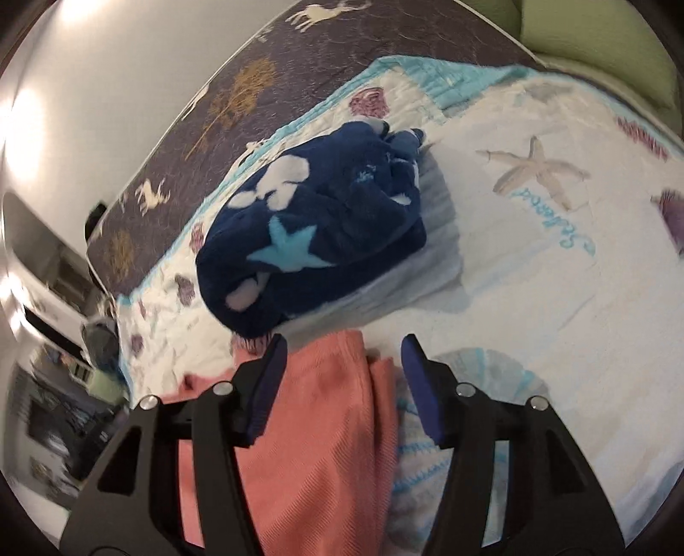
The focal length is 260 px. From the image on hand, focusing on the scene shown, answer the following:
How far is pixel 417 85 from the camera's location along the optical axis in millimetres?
458

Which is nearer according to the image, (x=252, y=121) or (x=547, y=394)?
(x=547, y=394)

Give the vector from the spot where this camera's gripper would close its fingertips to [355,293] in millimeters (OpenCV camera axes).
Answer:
(9, -19, 74)

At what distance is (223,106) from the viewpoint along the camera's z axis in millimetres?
711

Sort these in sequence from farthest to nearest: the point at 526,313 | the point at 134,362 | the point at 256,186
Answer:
the point at 134,362 > the point at 256,186 > the point at 526,313

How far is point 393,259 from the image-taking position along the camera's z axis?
18.8 centimetres

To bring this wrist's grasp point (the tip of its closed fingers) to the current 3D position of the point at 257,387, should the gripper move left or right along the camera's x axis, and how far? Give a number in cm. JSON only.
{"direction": "left", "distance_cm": 3.0}

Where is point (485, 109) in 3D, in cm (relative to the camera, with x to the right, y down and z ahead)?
(22.0, -24.9, 30.3)

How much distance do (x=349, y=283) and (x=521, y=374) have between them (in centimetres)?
13.6

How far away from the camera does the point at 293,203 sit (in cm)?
17.9

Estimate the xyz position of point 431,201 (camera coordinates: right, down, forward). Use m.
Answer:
(0.079, -0.062, 0.219)

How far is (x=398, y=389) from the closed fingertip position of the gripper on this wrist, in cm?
4.7

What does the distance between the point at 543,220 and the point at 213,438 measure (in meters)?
0.221

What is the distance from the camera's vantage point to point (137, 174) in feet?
2.954

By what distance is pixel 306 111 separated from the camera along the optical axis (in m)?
0.584

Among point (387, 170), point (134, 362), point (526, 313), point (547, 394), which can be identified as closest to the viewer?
point (547, 394)

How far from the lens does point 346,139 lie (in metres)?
0.186

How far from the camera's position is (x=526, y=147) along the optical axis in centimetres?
20.2

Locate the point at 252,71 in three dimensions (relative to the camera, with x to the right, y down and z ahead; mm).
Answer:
(-306, -675, 661)

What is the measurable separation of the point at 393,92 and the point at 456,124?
0.265 meters

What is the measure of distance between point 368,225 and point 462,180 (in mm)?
127

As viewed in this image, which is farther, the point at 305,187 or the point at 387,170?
the point at 305,187

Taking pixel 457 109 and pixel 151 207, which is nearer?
pixel 457 109

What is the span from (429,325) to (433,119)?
46.7cm

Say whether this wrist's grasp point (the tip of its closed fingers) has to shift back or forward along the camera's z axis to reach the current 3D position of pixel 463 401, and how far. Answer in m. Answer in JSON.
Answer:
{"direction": "back", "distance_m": 0.060}

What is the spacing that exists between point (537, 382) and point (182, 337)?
51.2 centimetres

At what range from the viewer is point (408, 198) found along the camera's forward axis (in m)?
0.154
